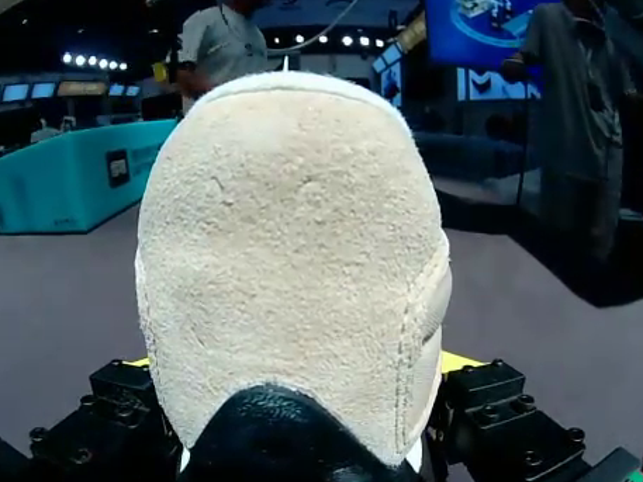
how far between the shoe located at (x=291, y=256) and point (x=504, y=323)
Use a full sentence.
The distance of the shoe located at (x=291, y=256) from point (x=504, y=323) is about 17.7 centimetres.
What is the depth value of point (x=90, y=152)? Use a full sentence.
The estimated depth of point (x=90, y=152) from the camera is 30.7 centimetres.
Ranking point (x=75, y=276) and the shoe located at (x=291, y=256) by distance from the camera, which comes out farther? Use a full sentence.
Checking point (x=75, y=276) against the shoe located at (x=291, y=256), the farther from the camera turns out to be point (x=75, y=276).
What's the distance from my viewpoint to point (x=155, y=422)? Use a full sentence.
Point (x=155, y=422) appears at a camera distance of 5.6 centimetres.
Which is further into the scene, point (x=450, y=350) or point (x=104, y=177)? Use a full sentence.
Between point (x=450, y=350) and point (x=104, y=177), the greater distance from the camera belongs to point (x=104, y=177).
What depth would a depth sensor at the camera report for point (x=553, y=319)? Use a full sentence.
The distance from the camera to point (x=553, y=319) comes out to 15.9 centimetres.
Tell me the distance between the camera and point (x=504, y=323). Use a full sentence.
From where the picture was taken, point (x=504, y=323) is about 16.4 centimetres away.
